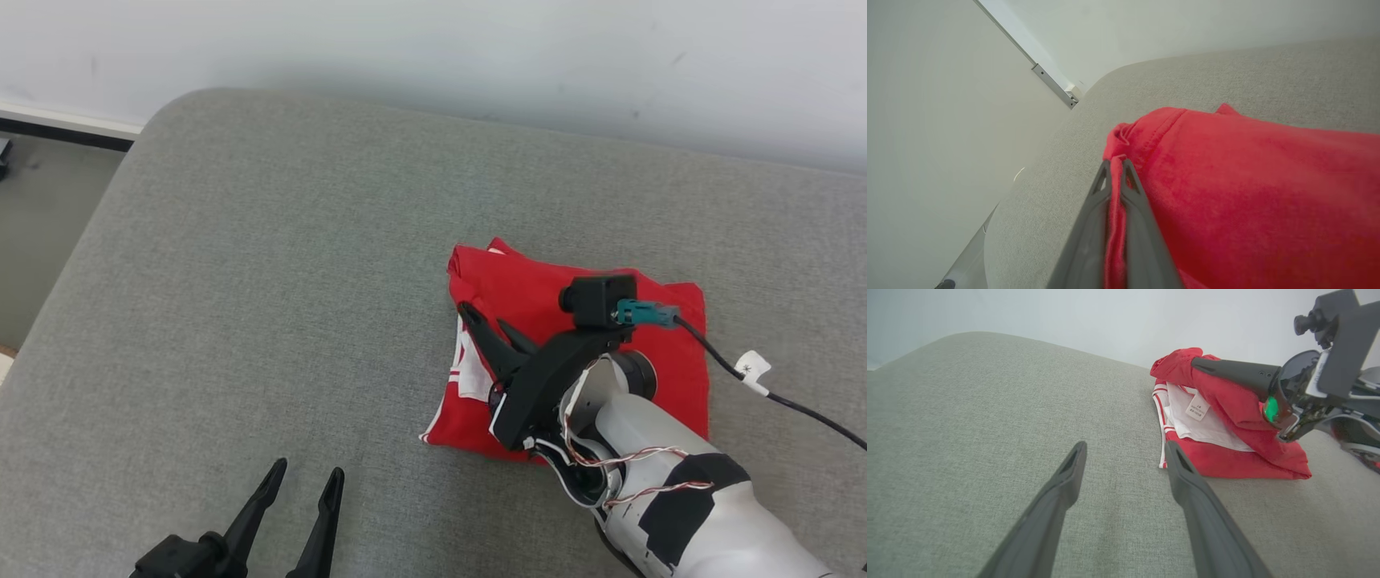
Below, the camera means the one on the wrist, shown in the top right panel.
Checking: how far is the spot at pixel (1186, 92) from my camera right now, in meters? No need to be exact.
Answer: 0.16 m
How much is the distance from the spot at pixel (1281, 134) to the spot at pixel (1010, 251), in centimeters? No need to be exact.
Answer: 22 cm
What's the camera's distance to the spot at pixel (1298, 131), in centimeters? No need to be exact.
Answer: 12 cm
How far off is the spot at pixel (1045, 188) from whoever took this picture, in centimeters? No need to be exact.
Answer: 18 cm
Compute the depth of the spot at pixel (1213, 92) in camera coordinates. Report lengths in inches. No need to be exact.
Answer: 6 in
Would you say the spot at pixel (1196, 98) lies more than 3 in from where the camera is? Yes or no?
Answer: yes
